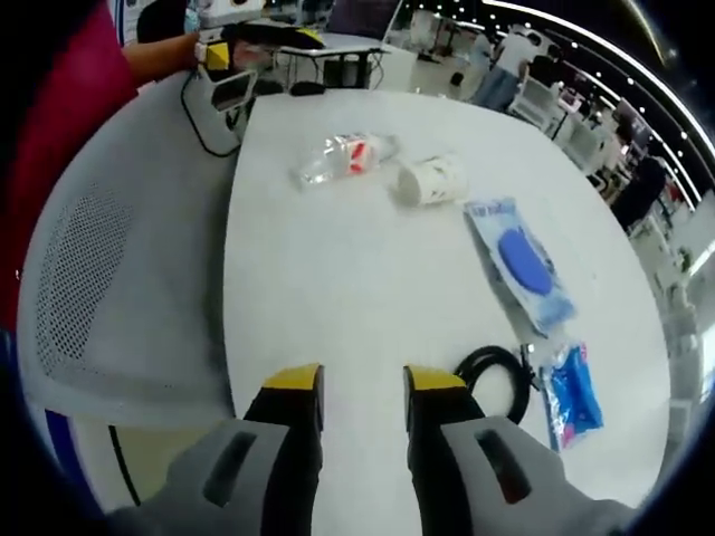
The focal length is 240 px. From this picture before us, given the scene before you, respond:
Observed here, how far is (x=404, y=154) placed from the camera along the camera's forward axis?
1.246 feet

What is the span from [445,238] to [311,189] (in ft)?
0.614

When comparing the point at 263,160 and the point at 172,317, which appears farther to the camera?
the point at 263,160

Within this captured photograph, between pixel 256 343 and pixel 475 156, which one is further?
pixel 475 156

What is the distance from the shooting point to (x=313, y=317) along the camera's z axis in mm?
214

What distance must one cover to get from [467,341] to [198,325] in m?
0.274

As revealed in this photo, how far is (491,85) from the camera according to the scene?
2046 mm

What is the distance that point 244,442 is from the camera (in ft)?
0.160

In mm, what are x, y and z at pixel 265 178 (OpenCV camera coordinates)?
(-141, -123, 308)

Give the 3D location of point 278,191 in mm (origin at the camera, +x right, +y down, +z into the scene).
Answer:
(-113, -96, 295)

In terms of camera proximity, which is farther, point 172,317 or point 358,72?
point 358,72

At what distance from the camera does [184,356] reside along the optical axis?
0.516 feet

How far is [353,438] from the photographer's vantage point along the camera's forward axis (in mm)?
159

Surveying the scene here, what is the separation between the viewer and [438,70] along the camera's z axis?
3393 millimetres

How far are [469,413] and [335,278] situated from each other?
0.189 m

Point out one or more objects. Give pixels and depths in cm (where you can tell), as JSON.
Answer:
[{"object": "toppled paper cup", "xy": [432, 179], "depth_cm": 26.9}, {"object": "crumpled clear bottle", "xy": [345, 156]}, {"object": "counter", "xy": [335, 279], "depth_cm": 23.8}, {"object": "small pouch", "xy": [572, 391]}, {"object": "coiled cable", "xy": [493, 374]}, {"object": "flat packet", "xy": [520, 264], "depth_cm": 25.9}]

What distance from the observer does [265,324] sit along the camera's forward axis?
0.203m

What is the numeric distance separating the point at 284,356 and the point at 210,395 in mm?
84
